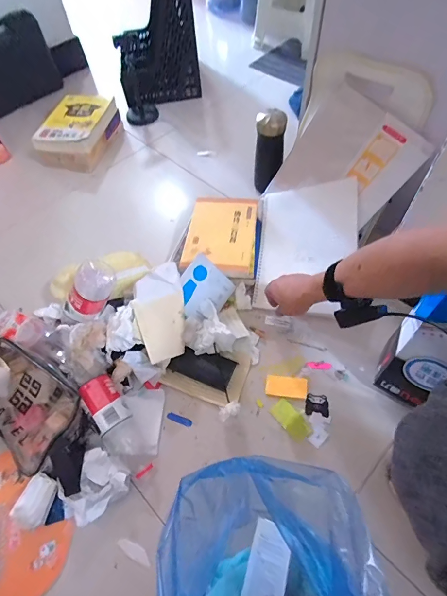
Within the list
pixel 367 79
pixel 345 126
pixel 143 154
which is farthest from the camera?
pixel 143 154

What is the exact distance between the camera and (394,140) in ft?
2.010

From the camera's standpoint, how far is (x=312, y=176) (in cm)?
72.1

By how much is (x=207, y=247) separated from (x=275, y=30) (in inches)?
31.03

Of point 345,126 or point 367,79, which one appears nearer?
point 367,79

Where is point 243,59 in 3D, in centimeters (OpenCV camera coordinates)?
(6.7, -80.7, 115.9)

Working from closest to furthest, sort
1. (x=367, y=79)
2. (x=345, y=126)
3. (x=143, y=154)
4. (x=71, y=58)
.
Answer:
1. (x=367, y=79)
2. (x=345, y=126)
3. (x=143, y=154)
4. (x=71, y=58)

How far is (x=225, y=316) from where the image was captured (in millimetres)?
701

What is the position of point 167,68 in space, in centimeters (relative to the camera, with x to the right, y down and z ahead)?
(-15.4, -63.5, 95.1)

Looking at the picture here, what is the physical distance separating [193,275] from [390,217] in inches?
16.64

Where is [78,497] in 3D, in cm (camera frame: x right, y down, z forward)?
(-22.3, 30.7, 52.8)

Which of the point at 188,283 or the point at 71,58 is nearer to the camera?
the point at 188,283

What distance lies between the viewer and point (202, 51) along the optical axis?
4.254ft

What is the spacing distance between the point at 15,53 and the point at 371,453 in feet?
4.312

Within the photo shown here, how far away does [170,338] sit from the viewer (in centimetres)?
60.6

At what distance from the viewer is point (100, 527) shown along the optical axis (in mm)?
528

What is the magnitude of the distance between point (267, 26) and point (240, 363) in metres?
1.010

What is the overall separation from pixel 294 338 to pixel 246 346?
3.84 inches

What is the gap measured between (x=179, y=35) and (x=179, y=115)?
18.8 cm

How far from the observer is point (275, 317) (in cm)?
68.5

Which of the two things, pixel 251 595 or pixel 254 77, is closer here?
pixel 251 595

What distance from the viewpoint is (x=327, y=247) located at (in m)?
0.693

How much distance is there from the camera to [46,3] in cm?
95.3
